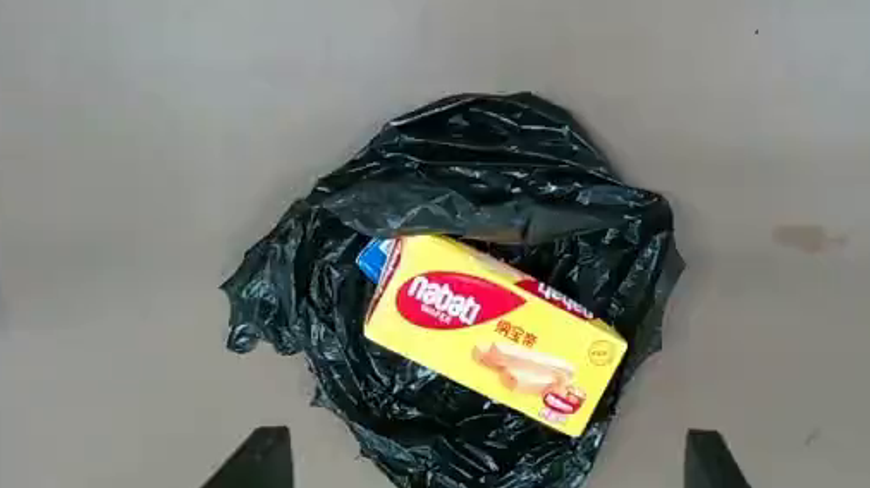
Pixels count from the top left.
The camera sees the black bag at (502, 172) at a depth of 57 cm.
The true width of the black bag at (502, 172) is 33 cm.
